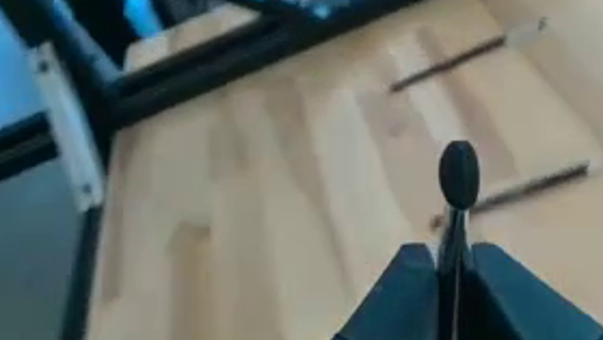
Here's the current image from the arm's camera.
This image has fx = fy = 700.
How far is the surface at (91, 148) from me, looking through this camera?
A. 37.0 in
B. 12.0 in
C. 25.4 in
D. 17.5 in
C

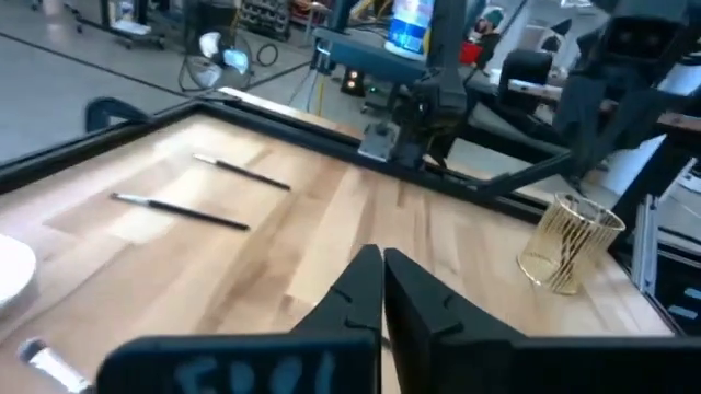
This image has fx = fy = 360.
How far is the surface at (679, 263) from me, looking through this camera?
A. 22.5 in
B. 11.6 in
A

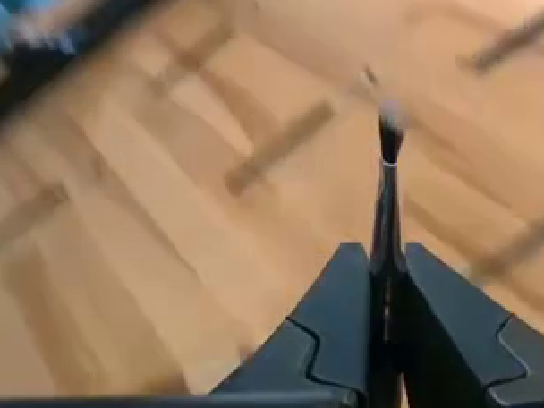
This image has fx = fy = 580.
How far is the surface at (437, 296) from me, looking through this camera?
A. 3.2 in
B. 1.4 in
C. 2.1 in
A

